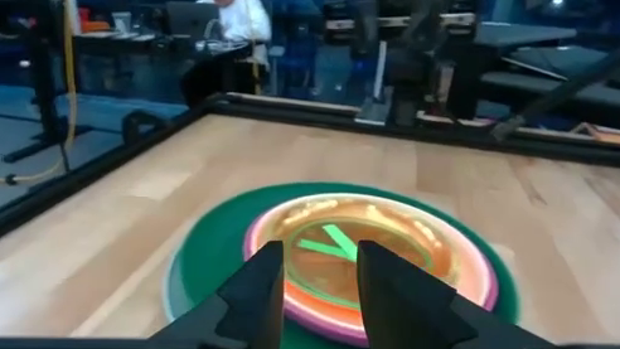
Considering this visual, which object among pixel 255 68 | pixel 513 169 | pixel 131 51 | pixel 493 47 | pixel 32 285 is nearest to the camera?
pixel 32 285

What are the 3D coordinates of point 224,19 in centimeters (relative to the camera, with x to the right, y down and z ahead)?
(-48.4, -87.5, 229.5)

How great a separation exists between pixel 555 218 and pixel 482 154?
0.206 m

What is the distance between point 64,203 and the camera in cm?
43.5

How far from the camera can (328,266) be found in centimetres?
32.6

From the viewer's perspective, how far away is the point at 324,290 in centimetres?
29.5

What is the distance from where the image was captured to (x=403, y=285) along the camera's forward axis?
0.079m

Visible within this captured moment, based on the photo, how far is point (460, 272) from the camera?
12.54 inches

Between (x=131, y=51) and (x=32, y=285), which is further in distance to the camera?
(x=131, y=51)

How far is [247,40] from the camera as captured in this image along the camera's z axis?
2424 millimetres

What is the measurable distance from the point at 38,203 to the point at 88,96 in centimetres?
388.5

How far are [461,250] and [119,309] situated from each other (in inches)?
10.97

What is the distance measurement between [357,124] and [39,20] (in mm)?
2081

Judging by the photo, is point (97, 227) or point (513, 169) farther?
point (513, 169)

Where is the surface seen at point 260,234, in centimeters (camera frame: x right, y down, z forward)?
(-4.2, 5.1, 33.8)

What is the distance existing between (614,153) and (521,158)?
146 millimetres

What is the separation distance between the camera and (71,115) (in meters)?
2.973

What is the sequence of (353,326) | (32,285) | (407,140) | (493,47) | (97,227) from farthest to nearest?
(493,47), (407,140), (97,227), (32,285), (353,326)

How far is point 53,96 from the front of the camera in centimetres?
261.9

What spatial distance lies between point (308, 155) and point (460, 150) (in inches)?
10.22

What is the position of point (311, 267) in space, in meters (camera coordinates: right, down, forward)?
(0.001, 0.074, 0.321)

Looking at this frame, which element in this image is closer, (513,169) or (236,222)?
(236,222)

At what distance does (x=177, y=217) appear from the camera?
1.416ft
